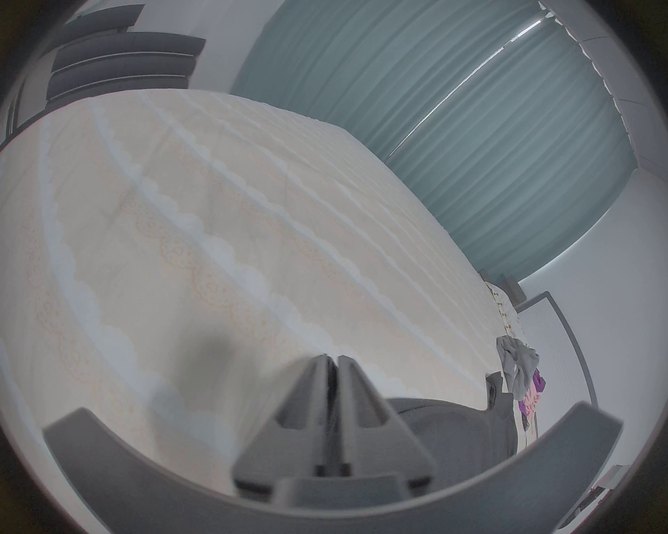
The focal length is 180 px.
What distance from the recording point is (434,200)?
48.96 inches

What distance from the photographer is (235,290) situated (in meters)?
0.100

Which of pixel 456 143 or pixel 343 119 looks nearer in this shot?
pixel 456 143

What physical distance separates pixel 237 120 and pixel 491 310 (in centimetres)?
115.6

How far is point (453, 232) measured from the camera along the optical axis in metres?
1.326

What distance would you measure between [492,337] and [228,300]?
0.733m

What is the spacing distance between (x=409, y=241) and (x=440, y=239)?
1.468 ft

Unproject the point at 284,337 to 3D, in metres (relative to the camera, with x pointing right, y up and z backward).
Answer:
(-0.029, -0.043, -0.104)

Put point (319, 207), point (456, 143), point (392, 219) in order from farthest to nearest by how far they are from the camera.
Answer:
point (456, 143)
point (392, 219)
point (319, 207)

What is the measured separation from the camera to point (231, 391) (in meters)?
0.071

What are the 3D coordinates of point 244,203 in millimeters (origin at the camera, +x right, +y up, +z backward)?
(-77, 55, -142)

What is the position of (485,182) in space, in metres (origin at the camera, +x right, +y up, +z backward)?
(1.144, 0.635, -1.026)

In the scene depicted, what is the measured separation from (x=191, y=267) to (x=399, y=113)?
1.508 meters

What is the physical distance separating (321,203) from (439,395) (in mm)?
268

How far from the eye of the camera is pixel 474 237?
1290 millimetres

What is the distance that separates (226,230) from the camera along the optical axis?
0.117 meters

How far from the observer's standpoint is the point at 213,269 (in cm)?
9.8

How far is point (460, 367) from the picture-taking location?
0.720 ft

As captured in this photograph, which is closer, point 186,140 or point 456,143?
point 186,140

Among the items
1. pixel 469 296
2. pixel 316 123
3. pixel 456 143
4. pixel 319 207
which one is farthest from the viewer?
pixel 456 143

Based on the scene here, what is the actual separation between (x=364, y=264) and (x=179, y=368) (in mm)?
183

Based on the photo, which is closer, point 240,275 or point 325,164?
point 240,275

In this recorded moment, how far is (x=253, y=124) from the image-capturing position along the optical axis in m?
0.247
